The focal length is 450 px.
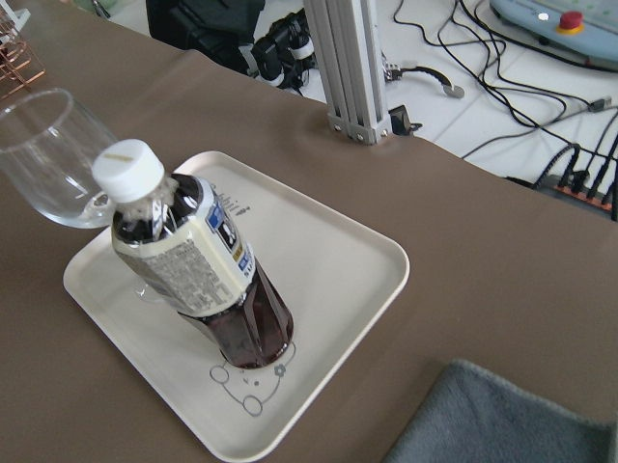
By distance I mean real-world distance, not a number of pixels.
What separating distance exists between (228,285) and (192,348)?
152 millimetres

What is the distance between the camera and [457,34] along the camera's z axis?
77.5cm

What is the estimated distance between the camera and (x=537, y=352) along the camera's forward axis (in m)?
0.322

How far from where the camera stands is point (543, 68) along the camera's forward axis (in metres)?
0.666

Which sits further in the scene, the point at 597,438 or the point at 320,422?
the point at 320,422

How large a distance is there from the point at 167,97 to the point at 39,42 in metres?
0.489

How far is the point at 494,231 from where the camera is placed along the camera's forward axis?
39.2cm

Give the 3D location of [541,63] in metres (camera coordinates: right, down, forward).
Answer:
(0.350, -0.253, 0.675)

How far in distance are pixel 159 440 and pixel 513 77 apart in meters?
0.661

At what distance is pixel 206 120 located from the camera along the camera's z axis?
607mm

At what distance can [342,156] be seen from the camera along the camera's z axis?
0.498 meters

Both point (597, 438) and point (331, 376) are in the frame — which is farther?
point (331, 376)

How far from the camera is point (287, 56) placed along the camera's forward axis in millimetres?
693

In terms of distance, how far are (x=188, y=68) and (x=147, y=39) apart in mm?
177

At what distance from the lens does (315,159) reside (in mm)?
505

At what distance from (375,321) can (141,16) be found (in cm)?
112.0

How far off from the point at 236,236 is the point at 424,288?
0.607 ft

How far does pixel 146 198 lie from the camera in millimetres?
220

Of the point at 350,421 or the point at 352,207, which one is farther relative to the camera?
the point at 352,207

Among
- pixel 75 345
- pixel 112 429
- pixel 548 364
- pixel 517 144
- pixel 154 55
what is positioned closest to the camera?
pixel 548 364

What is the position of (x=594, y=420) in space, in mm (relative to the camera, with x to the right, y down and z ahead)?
(184, 123, 287)

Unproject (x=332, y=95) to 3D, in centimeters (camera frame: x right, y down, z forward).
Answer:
(2.3, -14.0, 46.3)

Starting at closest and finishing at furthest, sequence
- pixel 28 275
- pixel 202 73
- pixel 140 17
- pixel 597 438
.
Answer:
1. pixel 597 438
2. pixel 28 275
3. pixel 202 73
4. pixel 140 17
